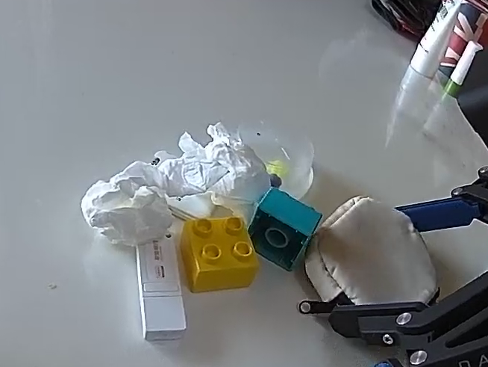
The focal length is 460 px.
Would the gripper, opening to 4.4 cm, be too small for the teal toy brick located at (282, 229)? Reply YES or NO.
NO
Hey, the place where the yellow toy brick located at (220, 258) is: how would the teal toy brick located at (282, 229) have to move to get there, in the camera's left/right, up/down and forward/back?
3.2 cm left / 1.5 cm down / 1.0 cm back
